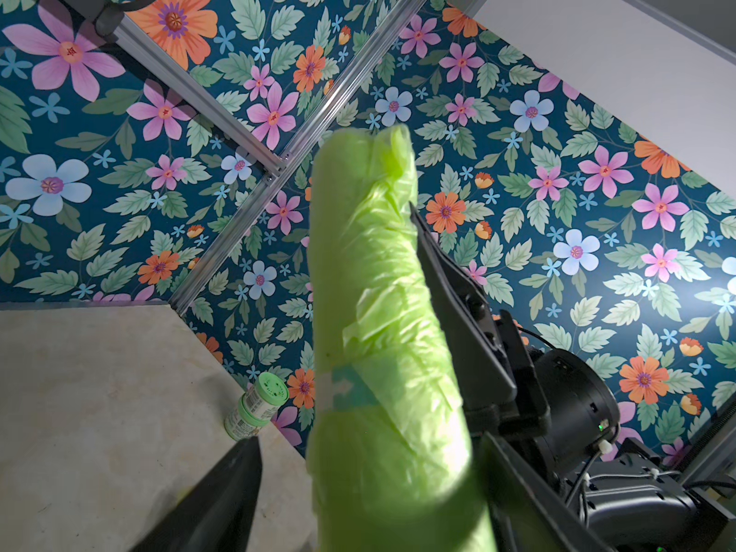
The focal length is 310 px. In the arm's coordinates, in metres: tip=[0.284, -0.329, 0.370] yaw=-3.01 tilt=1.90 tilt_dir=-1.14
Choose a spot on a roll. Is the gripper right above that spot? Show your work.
Roll: at (379, 311)
Going straight down, the gripper lands: below the picture
Error right in the picture ≈ -0.026 m
Error up in the picture ≈ -0.002 m
Picture right, in the arm's axes = (cos(yaw), sin(yaw)) = (cos(-3.01), sin(-3.01)) = (-0.991, -0.131)
Picture up, in the arm's axes = (-sin(yaw), cos(yaw)) = (0.131, -0.991)
Move = error right · picture right + error up · picture up = -0.026 · (-0.991, -0.131) + (-0.002) · (0.131, -0.991) = (0.026, 0.005) m
Target = tip + move = (0.284, -0.329) + (0.026, 0.005) = (0.310, -0.324) m
Length of the move = √(0.026² + 0.005²) = 0.026 m
Lined up (within 0.02 m)? 0.026 ≥ 0.02, so no
